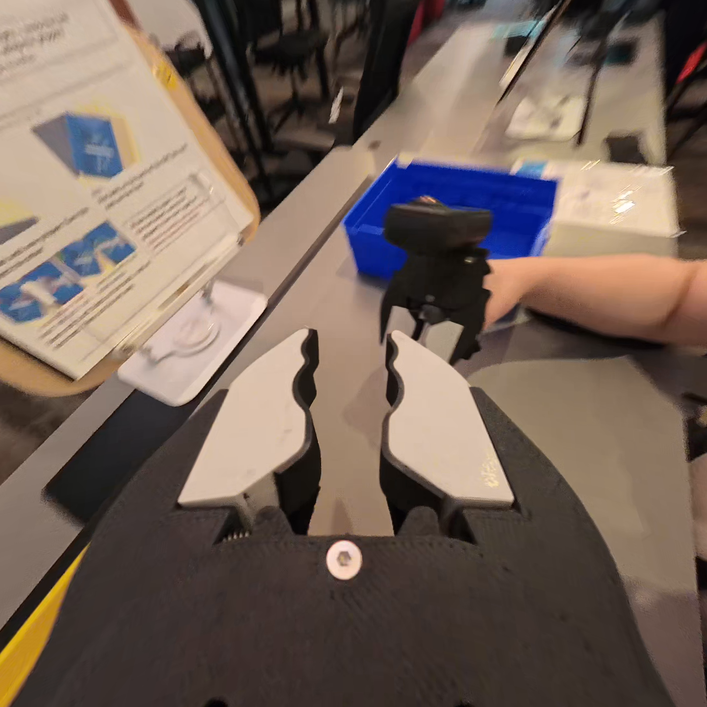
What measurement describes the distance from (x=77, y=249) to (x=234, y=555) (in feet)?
1.225

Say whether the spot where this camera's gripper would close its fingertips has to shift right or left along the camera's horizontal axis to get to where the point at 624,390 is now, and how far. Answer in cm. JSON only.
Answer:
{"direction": "right", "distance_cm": 34.3}

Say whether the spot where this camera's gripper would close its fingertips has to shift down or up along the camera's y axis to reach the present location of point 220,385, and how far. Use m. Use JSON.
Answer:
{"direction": "down", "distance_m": 0.058}

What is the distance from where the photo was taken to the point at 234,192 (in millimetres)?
404

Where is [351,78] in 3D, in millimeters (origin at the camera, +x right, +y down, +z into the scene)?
(-21, -2851, 3072)

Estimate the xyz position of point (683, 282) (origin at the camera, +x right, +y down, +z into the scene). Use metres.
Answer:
(0.362, -0.077, 0.325)

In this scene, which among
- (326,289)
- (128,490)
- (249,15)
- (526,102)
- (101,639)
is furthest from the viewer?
(249,15)

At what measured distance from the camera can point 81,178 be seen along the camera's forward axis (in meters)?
0.287

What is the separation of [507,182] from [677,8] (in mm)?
1878

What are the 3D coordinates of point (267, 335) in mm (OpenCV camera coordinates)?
(-143, -30, 492)

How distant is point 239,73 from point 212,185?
2.448 meters

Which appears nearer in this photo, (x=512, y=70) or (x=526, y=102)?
(x=512, y=70)

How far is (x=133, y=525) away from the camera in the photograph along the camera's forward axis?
5.8cm

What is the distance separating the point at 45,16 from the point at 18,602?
571 millimetres

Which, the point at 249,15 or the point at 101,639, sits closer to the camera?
the point at 101,639

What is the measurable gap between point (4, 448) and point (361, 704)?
6.437ft

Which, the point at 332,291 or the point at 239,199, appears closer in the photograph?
the point at 239,199

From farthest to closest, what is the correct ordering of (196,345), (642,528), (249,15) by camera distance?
(249,15), (196,345), (642,528)

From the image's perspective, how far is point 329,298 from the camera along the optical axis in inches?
20.54

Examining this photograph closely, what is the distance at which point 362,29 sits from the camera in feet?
12.479

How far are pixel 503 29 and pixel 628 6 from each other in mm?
445

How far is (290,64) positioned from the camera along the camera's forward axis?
217.3cm

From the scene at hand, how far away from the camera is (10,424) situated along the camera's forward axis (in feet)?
4.356

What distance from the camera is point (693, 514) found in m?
0.350

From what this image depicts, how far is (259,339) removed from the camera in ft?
1.605

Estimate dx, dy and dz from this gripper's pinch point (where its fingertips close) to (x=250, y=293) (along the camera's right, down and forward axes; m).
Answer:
(-0.189, -0.102, 0.403)

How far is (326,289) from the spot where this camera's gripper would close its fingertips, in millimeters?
408
